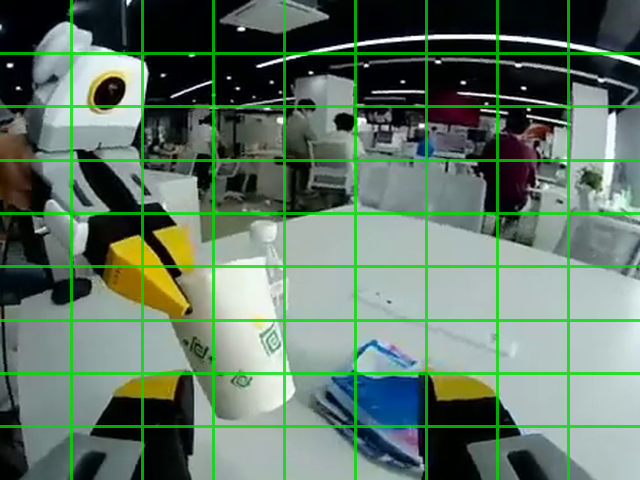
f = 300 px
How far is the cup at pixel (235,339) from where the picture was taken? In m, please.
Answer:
Roughly 0.142 m.
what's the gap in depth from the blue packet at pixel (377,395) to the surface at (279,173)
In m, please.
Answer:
Roughly 3.942 m.
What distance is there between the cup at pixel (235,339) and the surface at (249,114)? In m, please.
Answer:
Roughly 5.810 m.
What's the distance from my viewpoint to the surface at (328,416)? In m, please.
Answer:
Roughly 0.287 m.
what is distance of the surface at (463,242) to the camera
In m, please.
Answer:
Roughly 0.858 m.
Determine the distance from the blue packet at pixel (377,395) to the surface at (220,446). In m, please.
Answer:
Roughly 0.166 m.
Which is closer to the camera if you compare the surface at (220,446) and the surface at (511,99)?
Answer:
The surface at (220,446).
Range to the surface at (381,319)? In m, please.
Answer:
Roughly 0.479 m.
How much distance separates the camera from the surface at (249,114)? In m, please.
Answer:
Roughly 5.271 m.
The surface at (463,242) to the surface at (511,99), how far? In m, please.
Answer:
Roughly 5.497 m.
